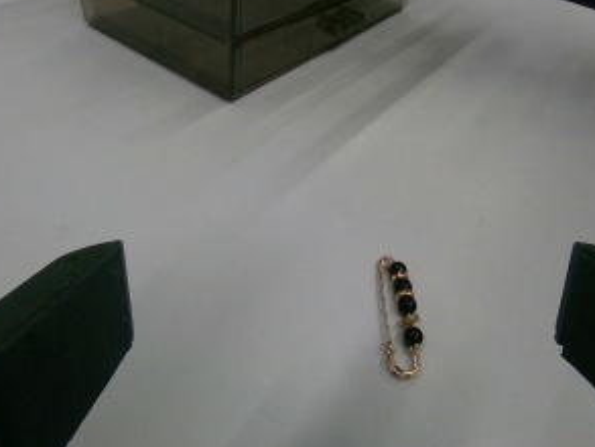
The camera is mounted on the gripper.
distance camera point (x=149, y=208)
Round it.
Roughly 20 cm.
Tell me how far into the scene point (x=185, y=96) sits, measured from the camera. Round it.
Roughly 26 cm.
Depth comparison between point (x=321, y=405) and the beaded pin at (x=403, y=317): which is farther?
The beaded pin at (x=403, y=317) is the more distant one.
